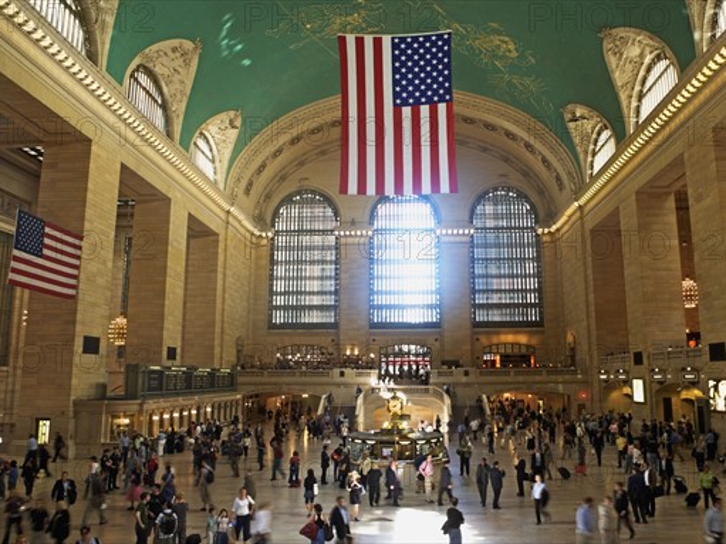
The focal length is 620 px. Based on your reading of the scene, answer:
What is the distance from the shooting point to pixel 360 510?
41.8ft

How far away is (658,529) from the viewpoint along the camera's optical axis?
10.8 m

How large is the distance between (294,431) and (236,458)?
42.6 ft

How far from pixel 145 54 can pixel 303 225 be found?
21.2 metres

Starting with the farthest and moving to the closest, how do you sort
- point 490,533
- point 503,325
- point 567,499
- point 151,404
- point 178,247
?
point 503,325
point 178,247
point 151,404
point 567,499
point 490,533

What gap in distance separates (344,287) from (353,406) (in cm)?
1109

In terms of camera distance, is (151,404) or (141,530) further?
(151,404)

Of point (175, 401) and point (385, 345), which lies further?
point (385, 345)

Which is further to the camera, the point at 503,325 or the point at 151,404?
the point at 503,325

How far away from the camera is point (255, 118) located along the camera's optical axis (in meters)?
34.1

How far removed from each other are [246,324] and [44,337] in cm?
2101

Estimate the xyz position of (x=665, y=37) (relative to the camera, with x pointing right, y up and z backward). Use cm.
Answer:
(1087, 842, -2188)

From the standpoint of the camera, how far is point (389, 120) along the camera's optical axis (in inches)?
624

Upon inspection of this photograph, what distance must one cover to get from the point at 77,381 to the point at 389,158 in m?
12.5

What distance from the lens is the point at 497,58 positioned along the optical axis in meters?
30.4

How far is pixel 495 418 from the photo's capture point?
98.5ft

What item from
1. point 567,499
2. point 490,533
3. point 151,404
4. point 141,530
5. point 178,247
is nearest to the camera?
point 141,530

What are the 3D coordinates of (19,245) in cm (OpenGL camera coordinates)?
(-874, 69, -1607)

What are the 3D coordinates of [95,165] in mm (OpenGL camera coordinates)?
(-9193, 3671, -21665)

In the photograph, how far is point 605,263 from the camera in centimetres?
3243

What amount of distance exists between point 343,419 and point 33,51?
17.7 m

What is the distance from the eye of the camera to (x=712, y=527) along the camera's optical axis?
335 inches

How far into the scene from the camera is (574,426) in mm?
21049
